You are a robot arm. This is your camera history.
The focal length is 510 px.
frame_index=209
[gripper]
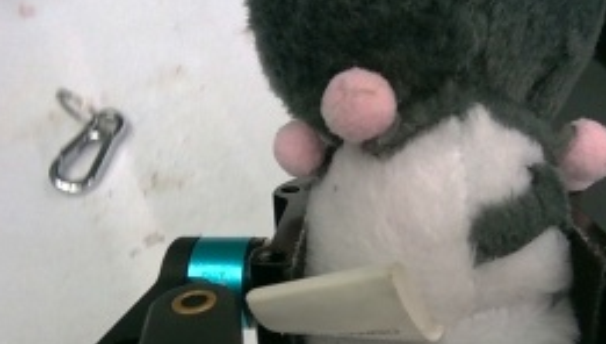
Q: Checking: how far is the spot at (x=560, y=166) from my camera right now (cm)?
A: 8.0 centimeters
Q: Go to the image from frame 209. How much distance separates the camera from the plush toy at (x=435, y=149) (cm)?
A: 7.3 centimeters
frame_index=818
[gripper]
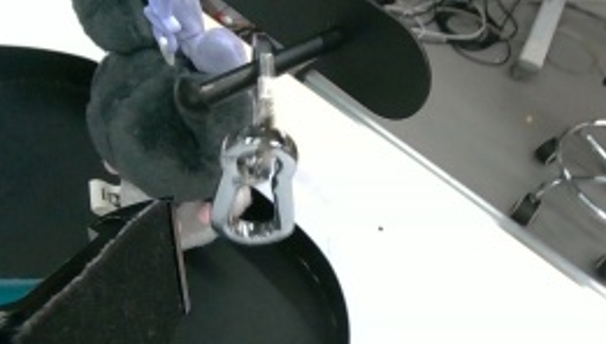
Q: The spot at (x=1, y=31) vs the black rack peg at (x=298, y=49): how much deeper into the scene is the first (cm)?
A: 26.7 centimeters
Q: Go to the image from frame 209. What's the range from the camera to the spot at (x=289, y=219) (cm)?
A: 9.2 centimeters
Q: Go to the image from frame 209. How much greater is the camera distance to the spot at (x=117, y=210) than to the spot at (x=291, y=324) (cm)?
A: 18.0 centimeters
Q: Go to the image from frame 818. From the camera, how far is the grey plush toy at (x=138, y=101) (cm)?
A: 17.6 centimeters
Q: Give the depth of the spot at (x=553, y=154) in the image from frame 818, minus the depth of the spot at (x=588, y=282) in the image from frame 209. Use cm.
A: 114.3 centimeters
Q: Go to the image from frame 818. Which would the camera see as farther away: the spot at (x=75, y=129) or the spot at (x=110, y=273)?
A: The spot at (x=75, y=129)
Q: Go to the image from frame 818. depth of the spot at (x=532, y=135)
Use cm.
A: 129.7 centimeters
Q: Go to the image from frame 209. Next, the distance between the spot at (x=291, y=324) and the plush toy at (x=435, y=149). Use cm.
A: 3.3 centimeters
